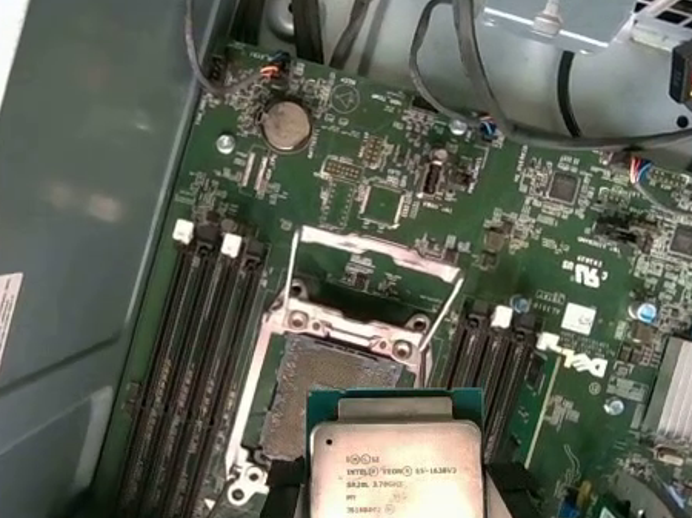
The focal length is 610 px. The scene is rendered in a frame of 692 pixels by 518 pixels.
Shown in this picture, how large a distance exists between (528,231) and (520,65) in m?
0.077

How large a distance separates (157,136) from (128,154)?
0.081 ft

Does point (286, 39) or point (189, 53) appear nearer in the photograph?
point (189, 53)

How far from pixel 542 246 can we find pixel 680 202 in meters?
0.064

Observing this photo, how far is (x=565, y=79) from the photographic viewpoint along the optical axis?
0.865ft

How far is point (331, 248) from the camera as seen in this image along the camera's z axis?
0.868 feet

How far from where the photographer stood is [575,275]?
26.4 centimetres

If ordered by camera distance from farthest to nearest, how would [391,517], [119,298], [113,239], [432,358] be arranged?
[432,358]
[119,298]
[113,239]
[391,517]

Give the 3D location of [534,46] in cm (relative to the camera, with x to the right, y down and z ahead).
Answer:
(8.5, -9.6, 27.0)

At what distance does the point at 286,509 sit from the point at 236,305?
145 millimetres

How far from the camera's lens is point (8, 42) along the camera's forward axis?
0.116 meters

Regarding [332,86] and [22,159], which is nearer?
[22,159]

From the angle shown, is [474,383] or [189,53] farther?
[474,383]

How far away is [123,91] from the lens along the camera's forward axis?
0.195 metres

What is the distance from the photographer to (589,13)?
0.178 m

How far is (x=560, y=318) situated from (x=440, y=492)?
140mm

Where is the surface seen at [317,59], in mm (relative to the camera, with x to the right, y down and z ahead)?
(-13, -90, 272)

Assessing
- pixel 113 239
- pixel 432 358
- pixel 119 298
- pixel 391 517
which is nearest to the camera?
pixel 391 517

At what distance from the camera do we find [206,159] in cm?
26.4

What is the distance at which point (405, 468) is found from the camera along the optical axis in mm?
149

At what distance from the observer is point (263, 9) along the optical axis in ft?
0.908

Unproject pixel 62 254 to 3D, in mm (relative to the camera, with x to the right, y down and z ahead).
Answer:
(-86, -1, 186)

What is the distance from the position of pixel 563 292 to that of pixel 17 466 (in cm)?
22.0
